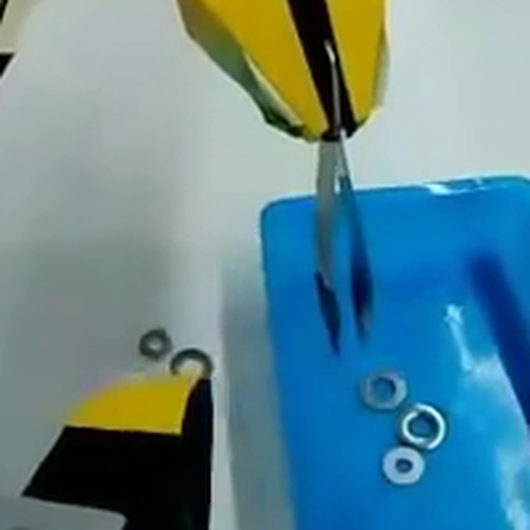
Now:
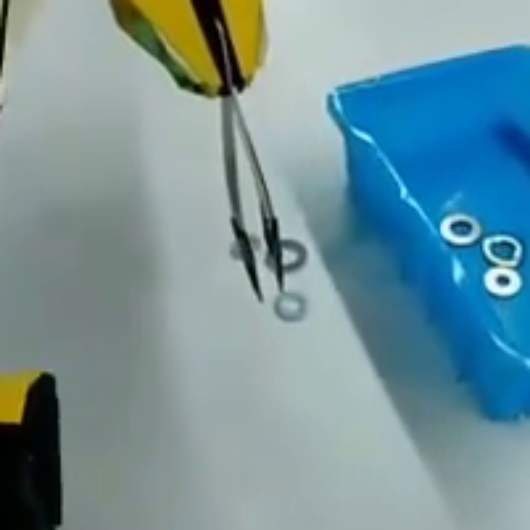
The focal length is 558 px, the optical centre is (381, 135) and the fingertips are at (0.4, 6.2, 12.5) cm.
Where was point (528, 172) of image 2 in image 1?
[489, 328]
